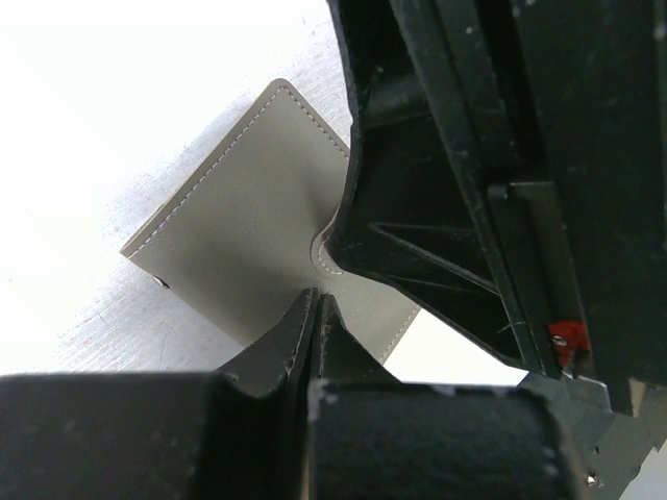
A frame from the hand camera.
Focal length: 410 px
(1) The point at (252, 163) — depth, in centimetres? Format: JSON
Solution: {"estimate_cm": 13.4}
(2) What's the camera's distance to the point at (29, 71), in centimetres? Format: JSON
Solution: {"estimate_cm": 11.7}
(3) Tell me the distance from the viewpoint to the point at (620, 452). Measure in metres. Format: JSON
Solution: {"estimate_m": 0.288}
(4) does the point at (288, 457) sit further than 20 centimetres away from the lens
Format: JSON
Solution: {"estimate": false}
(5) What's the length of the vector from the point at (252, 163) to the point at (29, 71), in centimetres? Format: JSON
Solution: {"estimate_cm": 6.8}
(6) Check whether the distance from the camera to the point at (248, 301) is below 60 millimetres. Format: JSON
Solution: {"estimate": false}
